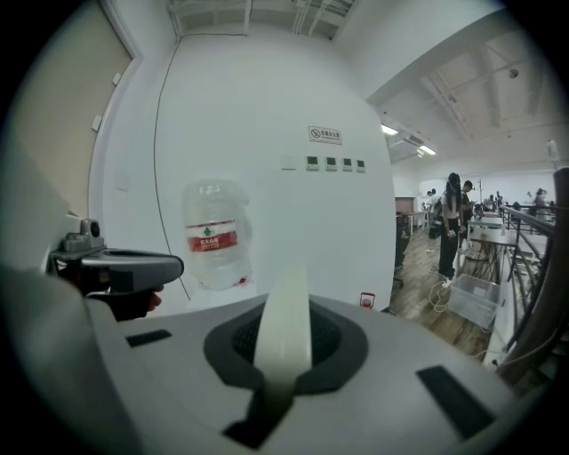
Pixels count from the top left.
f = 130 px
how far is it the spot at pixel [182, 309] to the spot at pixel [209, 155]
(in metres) roughly 0.931 metres
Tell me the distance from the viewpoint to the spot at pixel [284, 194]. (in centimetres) roughly 75.4 centimetres
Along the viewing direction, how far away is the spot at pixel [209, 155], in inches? roughly 24.9 inches
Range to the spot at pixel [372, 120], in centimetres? roughly 90.1 centimetres
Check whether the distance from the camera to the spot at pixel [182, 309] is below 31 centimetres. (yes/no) no
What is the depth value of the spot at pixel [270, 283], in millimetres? roughly 770 millimetres
